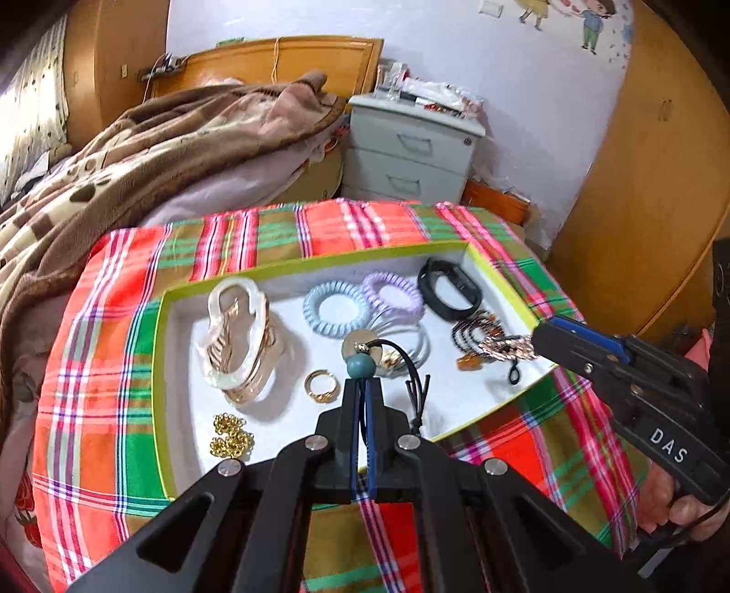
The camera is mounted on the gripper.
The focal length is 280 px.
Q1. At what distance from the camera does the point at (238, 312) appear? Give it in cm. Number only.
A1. 17.7

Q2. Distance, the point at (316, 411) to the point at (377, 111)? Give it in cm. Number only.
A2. 81.0

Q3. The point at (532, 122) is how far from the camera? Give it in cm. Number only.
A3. 83.5

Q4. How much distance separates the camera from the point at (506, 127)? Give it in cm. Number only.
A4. 89.6

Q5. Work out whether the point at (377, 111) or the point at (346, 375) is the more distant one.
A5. point at (377, 111)

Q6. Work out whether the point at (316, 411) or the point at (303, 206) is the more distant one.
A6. point at (303, 206)

